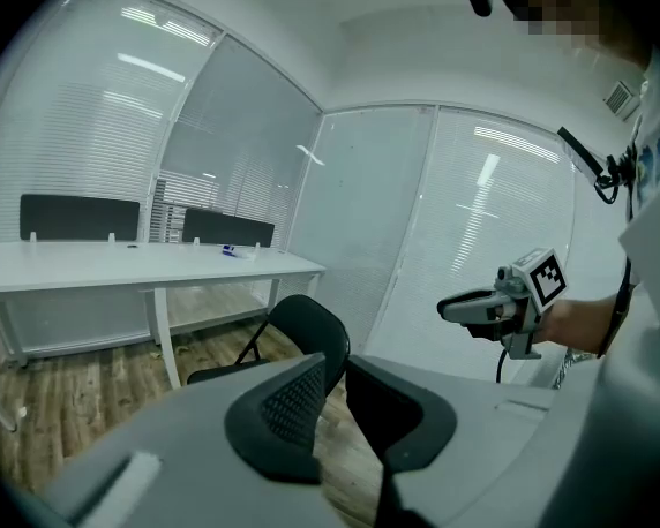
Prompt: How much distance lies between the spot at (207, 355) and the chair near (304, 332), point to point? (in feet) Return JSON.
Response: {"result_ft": 3.3}

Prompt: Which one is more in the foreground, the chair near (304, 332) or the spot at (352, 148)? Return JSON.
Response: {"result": "chair near (304, 332)"}

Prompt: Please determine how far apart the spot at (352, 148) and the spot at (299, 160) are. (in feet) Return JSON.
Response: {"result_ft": 1.8}

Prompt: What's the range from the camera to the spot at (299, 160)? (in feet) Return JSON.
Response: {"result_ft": 5.4}

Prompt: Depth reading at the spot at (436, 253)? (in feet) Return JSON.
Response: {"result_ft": 3.6}

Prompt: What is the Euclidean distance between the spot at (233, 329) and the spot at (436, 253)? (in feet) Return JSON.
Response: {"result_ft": 5.9}

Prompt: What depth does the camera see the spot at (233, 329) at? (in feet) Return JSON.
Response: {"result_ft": 4.7}

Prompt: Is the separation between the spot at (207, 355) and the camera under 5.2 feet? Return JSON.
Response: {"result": true}

